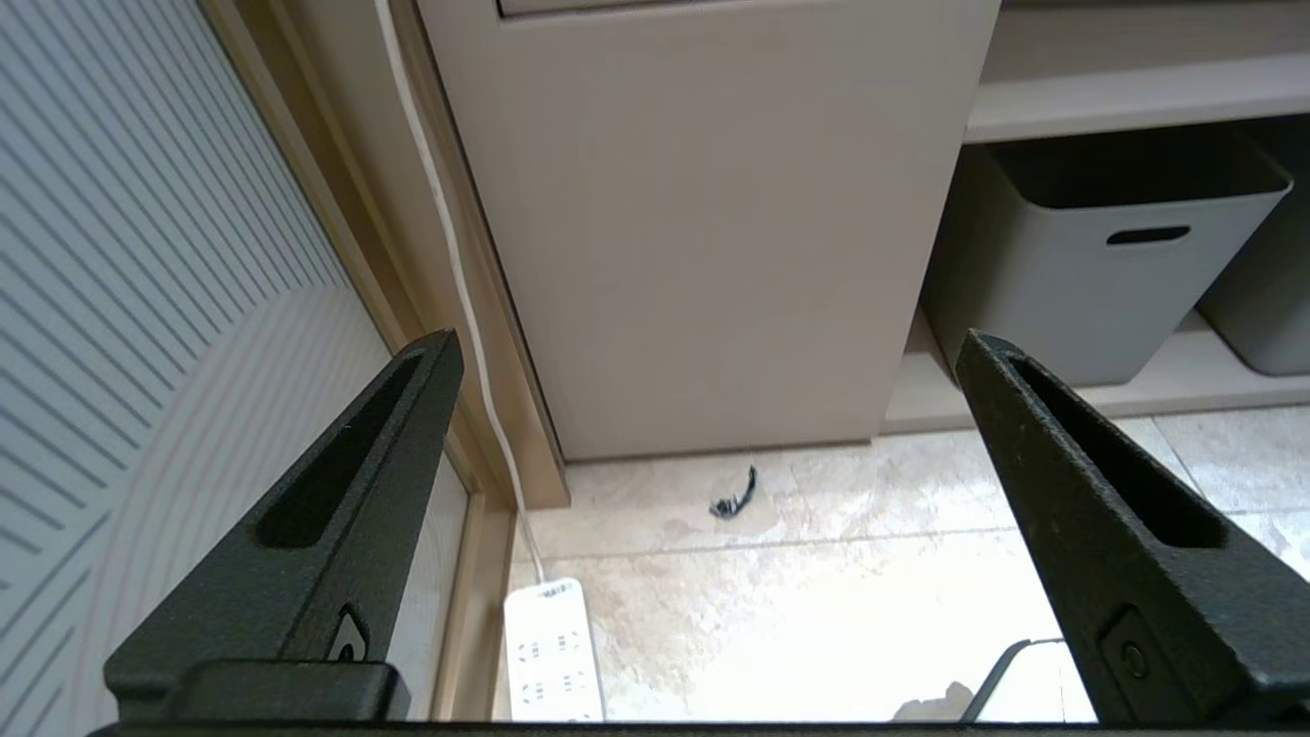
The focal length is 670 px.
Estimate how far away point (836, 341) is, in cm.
68.1
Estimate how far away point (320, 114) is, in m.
0.420
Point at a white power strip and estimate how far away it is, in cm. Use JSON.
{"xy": [553, 650], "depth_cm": 66.2}
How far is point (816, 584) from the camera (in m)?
0.724
